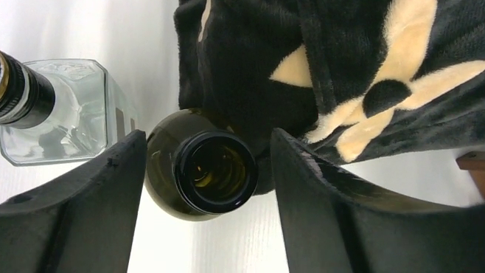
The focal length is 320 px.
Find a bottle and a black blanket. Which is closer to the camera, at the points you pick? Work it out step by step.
Bottle: pixel (43, 99), depth ≈ 14.8 cm
Black blanket: pixel (346, 16), depth ≈ 20.4 cm
Comparison: 14.8 < 20.4
Answer: bottle
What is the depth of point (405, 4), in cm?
19.4
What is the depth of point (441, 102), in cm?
24.2
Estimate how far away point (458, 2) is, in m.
0.198
